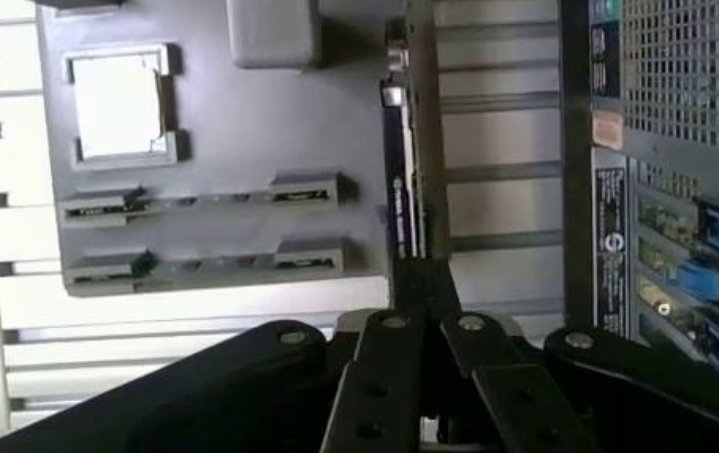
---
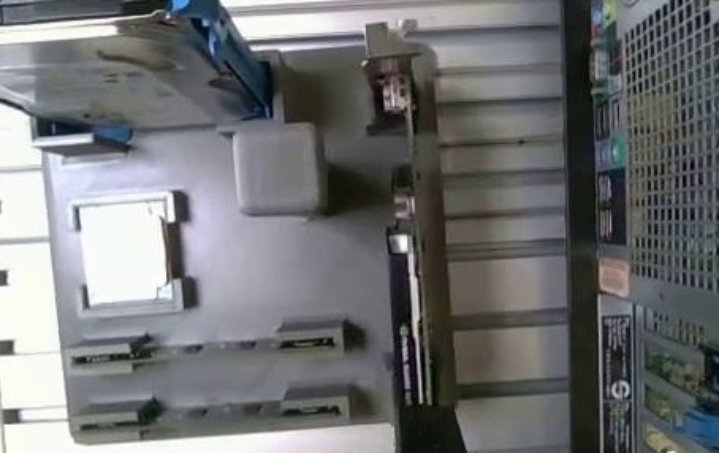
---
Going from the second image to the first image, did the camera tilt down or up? Down.
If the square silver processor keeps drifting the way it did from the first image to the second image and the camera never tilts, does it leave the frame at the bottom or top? Bottom.
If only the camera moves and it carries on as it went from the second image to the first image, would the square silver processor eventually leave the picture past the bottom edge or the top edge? The top edge.
